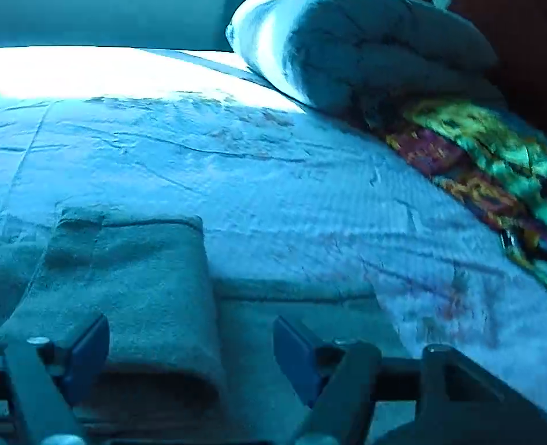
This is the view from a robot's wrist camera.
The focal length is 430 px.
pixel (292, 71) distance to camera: 76.0 cm
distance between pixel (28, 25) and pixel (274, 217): 160.8 cm
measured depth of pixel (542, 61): 82.4 cm
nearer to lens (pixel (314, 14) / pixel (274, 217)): pixel (274, 217)
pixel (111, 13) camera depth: 153.1 cm
